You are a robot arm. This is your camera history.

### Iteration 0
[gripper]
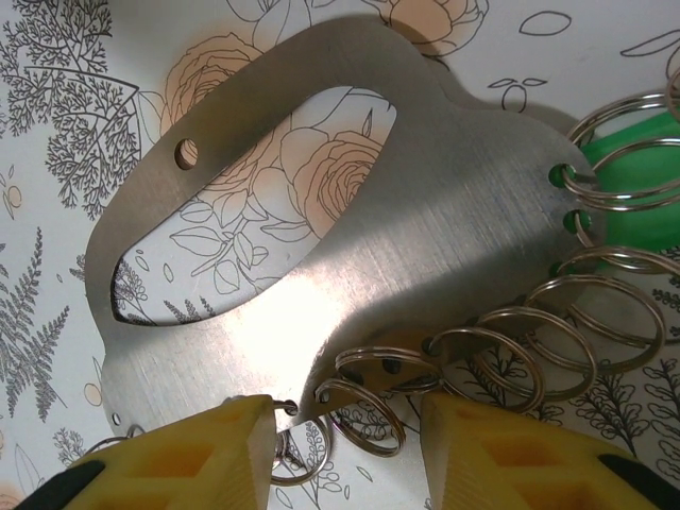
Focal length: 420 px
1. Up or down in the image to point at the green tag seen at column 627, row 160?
up

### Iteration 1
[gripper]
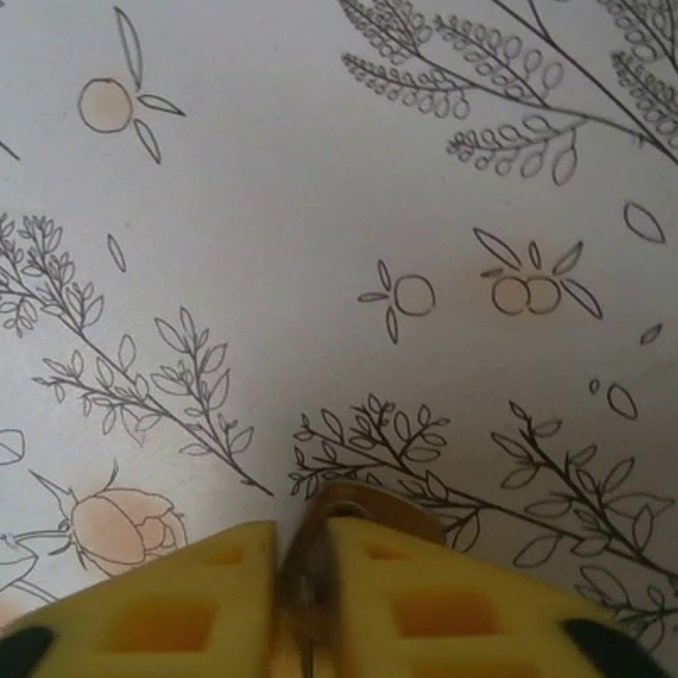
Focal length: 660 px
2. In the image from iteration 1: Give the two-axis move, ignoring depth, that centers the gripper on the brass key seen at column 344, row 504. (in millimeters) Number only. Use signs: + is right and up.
+6, +4
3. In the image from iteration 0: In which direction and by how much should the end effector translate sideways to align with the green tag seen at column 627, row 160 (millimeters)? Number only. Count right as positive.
+49
